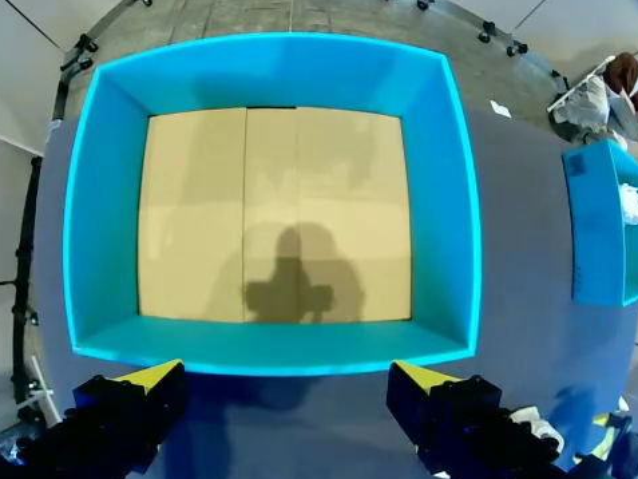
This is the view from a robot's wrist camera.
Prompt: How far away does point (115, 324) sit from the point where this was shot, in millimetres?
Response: 247 mm

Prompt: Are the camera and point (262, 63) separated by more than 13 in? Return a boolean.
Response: false

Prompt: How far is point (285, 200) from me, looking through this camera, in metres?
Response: 0.340 m

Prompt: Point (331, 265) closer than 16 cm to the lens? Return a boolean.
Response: false

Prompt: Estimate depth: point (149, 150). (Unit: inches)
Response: 12.7 in

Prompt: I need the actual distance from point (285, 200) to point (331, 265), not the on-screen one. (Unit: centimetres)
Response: 9.6 cm

